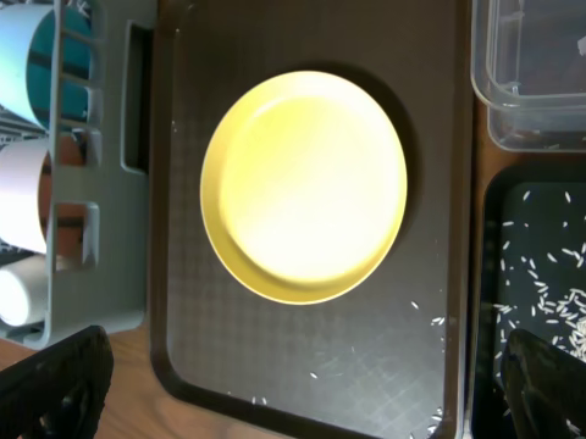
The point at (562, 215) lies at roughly 24.7 centimetres from the camera.
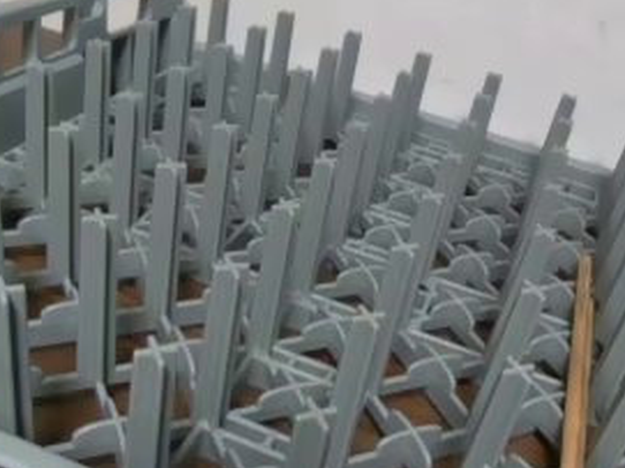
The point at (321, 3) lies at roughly 60.8 centimetres from the camera.
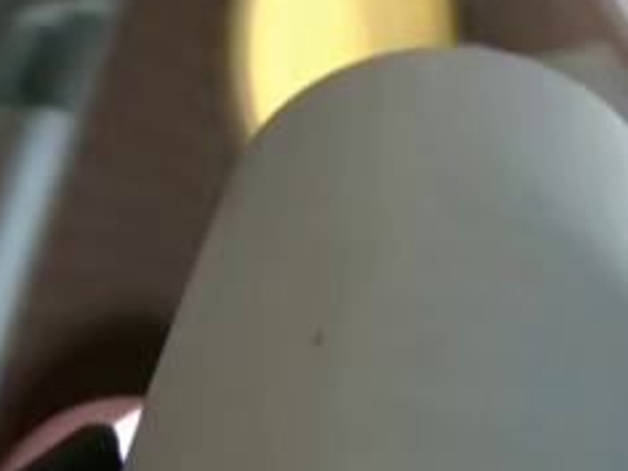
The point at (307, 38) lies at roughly 45.1 centimetres from the camera.
